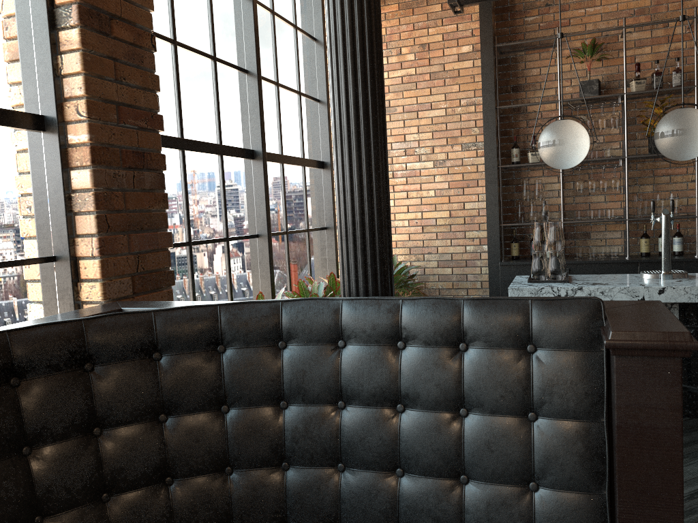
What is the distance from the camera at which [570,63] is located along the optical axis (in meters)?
5.95

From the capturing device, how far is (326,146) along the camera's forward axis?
16.8ft

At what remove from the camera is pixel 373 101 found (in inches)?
84.2

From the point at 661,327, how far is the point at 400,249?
4888 millimetres

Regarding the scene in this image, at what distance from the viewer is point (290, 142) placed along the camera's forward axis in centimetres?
456

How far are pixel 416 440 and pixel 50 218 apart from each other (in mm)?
1717

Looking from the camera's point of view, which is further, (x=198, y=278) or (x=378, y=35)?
(x=198, y=278)

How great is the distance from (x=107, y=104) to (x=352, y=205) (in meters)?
1.12

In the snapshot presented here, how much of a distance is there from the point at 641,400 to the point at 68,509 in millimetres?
1430

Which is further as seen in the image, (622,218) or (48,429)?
(622,218)

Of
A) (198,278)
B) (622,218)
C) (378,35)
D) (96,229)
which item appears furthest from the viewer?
(622,218)

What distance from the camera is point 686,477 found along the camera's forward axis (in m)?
3.12

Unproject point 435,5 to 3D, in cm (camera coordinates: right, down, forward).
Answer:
(85, -252, 592)

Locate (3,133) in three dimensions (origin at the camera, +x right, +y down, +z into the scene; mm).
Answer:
(-1274, -474, 2231)

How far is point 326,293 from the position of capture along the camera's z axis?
4000 mm

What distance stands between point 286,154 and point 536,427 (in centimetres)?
332

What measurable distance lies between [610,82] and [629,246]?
1.60m

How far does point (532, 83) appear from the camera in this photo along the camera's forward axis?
6.08 metres

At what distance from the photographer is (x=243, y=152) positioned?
3851mm

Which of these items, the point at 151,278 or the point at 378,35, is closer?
the point at 378,35

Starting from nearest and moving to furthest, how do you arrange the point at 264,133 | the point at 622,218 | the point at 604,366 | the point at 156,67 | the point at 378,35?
the point at 604,366, the point at 378,35, the point at 156,67, the point at 264,133, the point at 622,218

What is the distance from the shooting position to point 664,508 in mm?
1392

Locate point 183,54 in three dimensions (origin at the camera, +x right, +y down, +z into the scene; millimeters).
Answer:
(-905, -1132, 3297)
